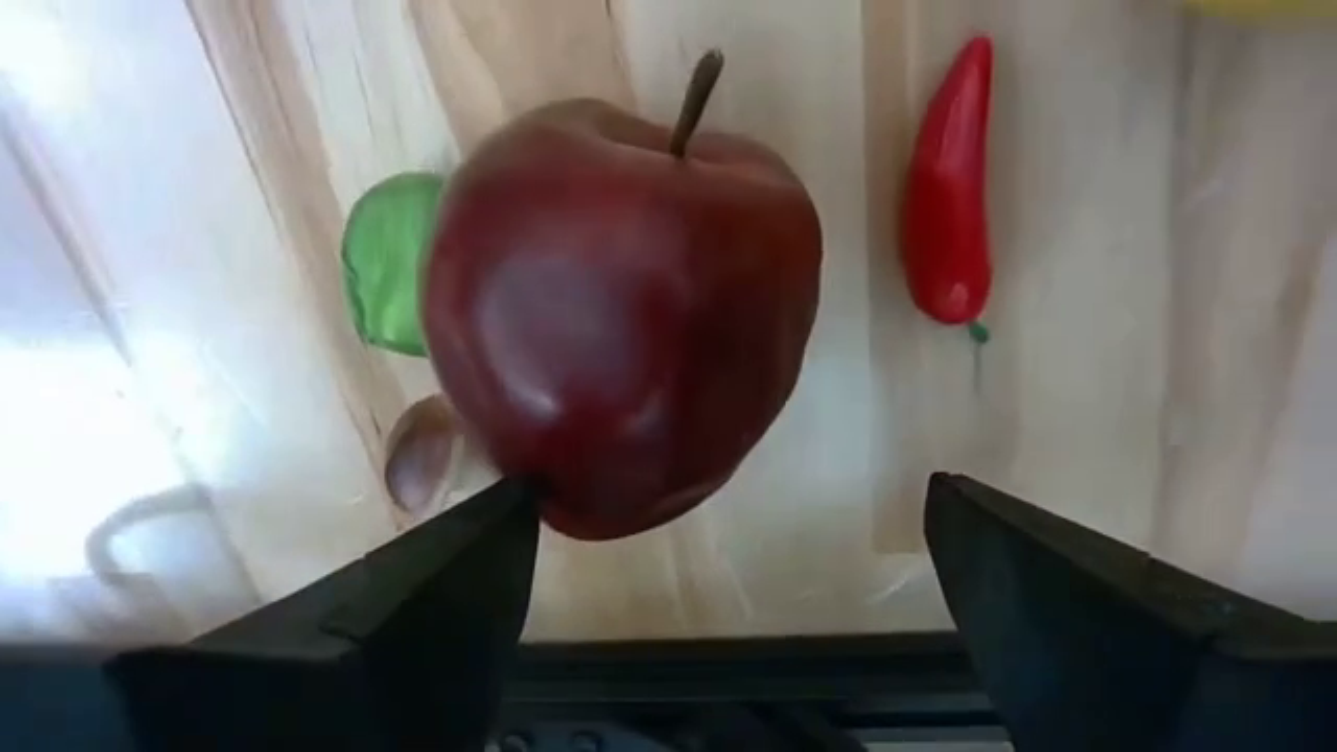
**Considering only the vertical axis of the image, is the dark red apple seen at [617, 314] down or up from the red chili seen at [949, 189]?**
Down.

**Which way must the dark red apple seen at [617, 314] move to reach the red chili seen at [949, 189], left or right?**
Right.

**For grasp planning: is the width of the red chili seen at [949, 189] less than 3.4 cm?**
Yes.

